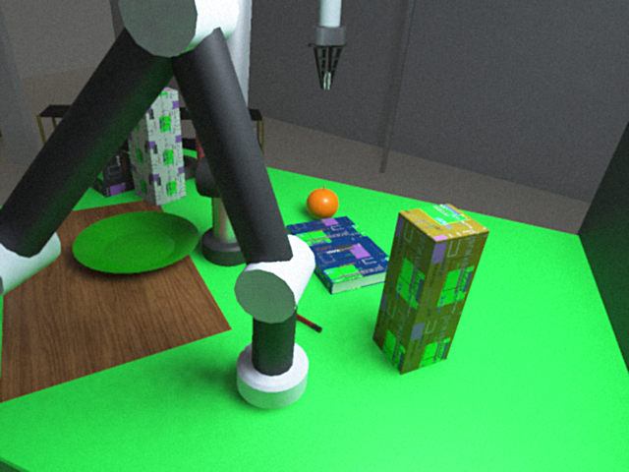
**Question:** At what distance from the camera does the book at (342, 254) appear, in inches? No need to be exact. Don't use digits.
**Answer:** Twenty-seven inches.

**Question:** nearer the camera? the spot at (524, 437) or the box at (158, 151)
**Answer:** The spot at (524, 437).

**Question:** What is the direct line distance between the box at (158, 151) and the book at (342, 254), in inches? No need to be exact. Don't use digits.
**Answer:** Fifteen inches.

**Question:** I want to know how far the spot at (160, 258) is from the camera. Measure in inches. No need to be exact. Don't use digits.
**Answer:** Twenty-seven inches.

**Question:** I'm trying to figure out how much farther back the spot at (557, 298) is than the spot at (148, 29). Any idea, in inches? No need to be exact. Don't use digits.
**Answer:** Fifteen inches.

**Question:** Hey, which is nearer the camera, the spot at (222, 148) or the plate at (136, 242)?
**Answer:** The spot at (222, 148).

